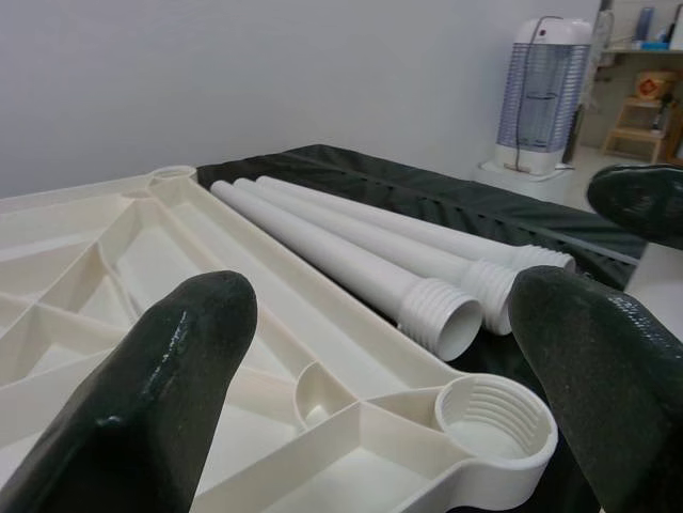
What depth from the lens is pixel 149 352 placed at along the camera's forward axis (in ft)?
0.210

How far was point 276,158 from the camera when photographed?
2.433 ft

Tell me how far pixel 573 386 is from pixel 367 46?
86.6 cm

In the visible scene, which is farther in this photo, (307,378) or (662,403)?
(307,378)

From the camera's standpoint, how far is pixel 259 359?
0.848 feet

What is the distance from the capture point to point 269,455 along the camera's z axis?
0.550ft

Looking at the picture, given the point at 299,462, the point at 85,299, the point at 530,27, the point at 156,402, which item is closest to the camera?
the point at 156,402

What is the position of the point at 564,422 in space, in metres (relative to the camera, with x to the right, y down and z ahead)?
(0.040, 0.031, 0.081)

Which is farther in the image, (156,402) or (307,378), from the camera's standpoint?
(307,378)

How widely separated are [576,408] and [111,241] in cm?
39.4

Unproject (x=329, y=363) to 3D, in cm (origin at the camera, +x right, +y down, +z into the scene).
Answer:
(-1.0, 6.0, 24.6)

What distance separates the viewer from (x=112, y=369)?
0.062 m

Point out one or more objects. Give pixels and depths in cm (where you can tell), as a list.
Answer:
- socket (494, 412): 19.6 cm
- tall white heater (540, 96)

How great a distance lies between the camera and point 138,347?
6.5 centimetres

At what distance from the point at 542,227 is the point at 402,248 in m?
0.210

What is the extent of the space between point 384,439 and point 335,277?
0.185 metres

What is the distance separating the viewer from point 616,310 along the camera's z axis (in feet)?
0.240

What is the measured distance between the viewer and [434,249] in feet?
1.162
